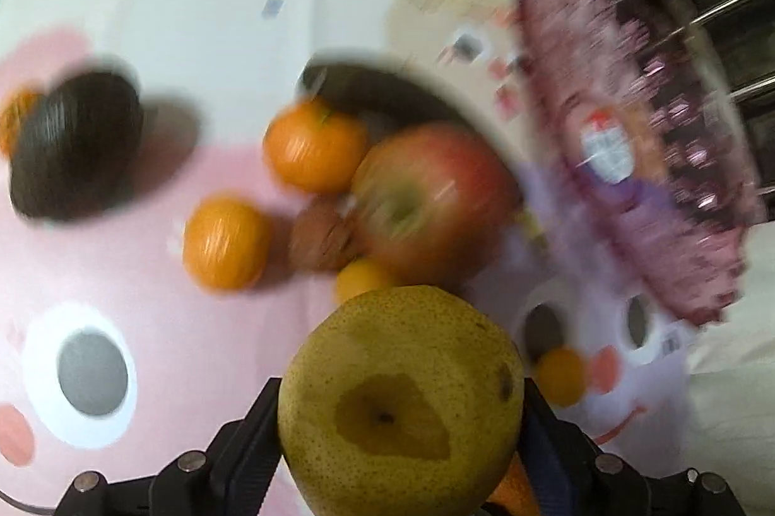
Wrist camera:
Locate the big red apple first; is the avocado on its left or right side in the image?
left

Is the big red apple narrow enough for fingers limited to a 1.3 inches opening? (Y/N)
N

